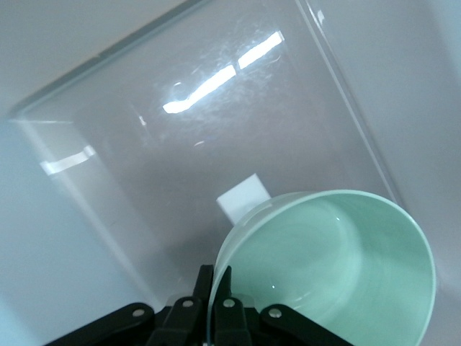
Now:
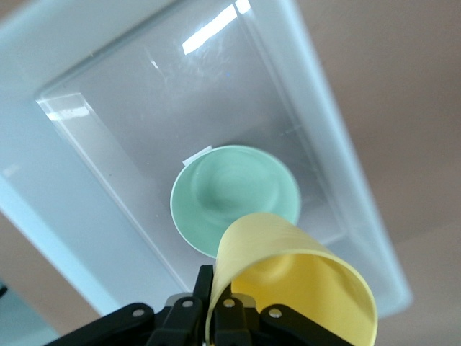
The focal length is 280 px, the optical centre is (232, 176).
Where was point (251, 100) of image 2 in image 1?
[311, 110]
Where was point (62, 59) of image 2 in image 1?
[55, 62]
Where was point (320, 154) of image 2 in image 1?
[401, 179]
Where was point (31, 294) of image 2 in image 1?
out of view
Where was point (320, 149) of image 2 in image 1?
[400, 172]
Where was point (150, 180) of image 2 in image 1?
[172, 228]
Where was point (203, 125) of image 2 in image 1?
[247, 146]
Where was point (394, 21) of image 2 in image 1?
out of view
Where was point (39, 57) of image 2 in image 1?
[23, 60]
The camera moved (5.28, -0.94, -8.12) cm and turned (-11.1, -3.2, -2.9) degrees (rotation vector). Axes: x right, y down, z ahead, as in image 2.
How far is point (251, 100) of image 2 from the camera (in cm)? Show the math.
Match in image 1: (311, 110)
Lens distortion: small
Corrected for the turn = (311, 110) rotated by (11.1, 3.2, 2.9) degrees = (339, 52)
Parallax in x = 339 - 251 = 88 px
Pixels from centre = 339 - 232 = 107 px
Depth = (focal length * move right - pixels from centre * move ahead) / parallax = (280 * 5.28 - 107 * (-8.12)) / 88 = (1478.4 - (-868.84)) / 88 = 2347.24 / 88 = 26.7 cm
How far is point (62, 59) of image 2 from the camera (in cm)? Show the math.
Match in image 1: (55, 62)
Lens distortion: small
Corrected for the turn = (55, 62) rotated by (11.1, 3.2, 2.9) degrees = (66, -12)
Parallax in y = -12 - 59 = -71 px
Pixels from centre = -12 - 176 = -188 px
Depth = (focal length * move down - pixels from centre * move ahead) / parallax = (280 * (-0.94) - (-188) * (-8.12)) / (-71) = (-263.2 - 1526.56) / (-71) = -1789.76 / (-71) = 25.2 cm
